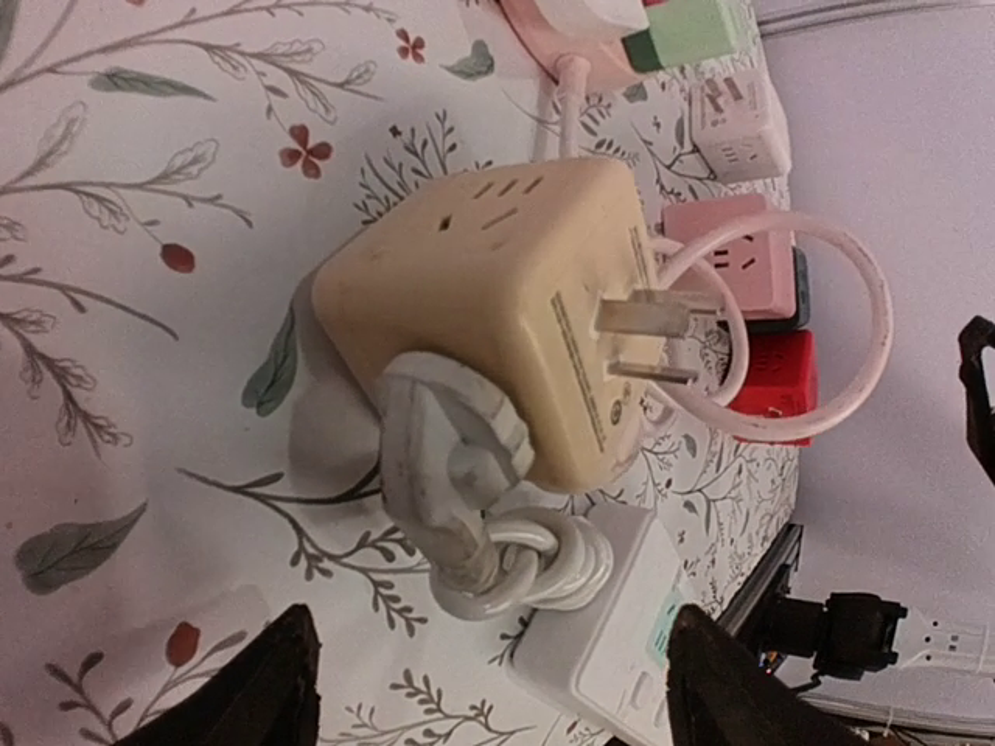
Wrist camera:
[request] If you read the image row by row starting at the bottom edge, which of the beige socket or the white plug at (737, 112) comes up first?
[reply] the beige socket
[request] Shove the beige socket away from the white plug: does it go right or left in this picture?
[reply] left
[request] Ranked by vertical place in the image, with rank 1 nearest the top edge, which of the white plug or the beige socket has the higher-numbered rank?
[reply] the beige socket
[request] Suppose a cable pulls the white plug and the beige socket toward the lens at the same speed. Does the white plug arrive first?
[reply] no
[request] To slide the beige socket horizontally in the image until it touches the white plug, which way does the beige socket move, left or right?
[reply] right
